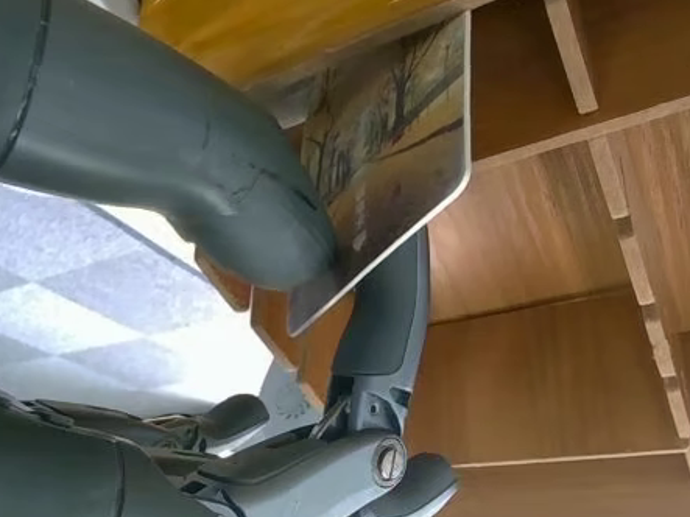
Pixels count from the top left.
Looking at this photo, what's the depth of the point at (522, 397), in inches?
~9.5 inches
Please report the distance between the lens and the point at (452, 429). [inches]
~9.8 inches
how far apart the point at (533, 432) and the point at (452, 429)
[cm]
~3.1 centimetres
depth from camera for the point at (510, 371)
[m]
~0.249 metres
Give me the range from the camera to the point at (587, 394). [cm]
~23.1 centimetres
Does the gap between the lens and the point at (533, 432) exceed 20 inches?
no
